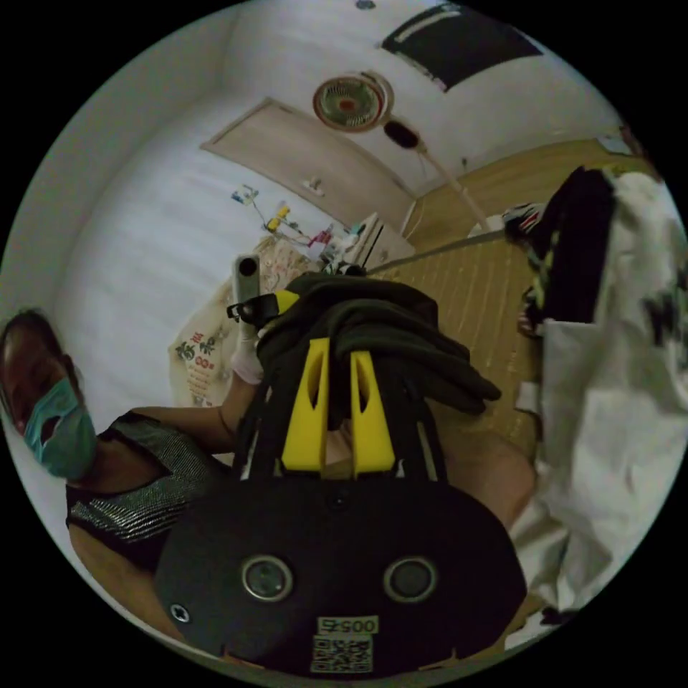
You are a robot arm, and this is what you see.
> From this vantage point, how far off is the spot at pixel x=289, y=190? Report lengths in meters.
The spot at pixel x=289, y=190 appears at a camera distance of 1.365 m.
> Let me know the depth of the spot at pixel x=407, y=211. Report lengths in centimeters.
The spot at pixel x=407, y=211 appears at a camera distance of 188.6 cm.
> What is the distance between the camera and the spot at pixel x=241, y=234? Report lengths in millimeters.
Looking through the camera, the spot at pixel x=241, y=234 is about 1275 mm away.
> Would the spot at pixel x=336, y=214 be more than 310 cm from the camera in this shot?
No
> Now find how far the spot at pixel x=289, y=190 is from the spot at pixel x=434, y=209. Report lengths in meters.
The Euclidean distance from the spot at pixel x=434, y=209 to the spot at pixel x=289, y=190 measures 1.361 m.
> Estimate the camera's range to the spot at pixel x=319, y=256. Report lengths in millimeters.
Measured from the camera, the spot at pixel x=319, y=256 is 1342 mm away.
